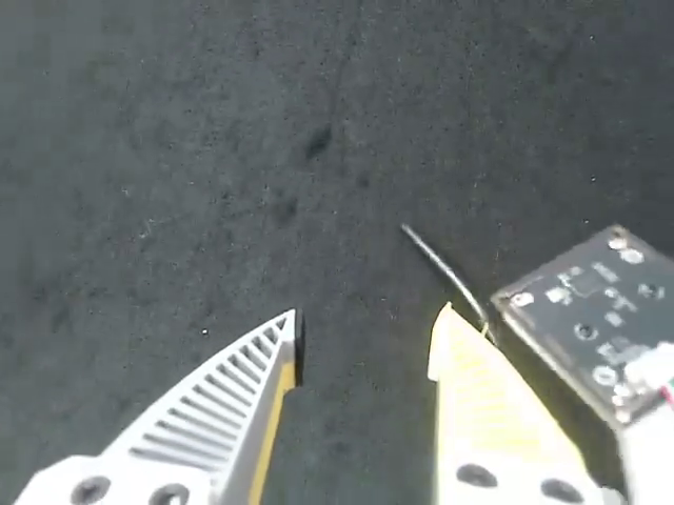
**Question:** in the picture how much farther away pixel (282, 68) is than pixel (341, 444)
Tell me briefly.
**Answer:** Pixel (282, 68) is farther by 6.0 cm.

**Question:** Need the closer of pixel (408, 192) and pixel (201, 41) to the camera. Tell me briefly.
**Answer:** Pixel (408, 192).

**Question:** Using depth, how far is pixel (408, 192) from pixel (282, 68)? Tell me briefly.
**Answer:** I'd say 10.3 cm.

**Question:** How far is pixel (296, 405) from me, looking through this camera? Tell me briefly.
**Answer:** It's about 22.0 cm away.

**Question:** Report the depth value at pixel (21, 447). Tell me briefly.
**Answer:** That's 22.3 cm.

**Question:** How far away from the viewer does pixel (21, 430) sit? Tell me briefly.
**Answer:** 22.5 cm, roughly.

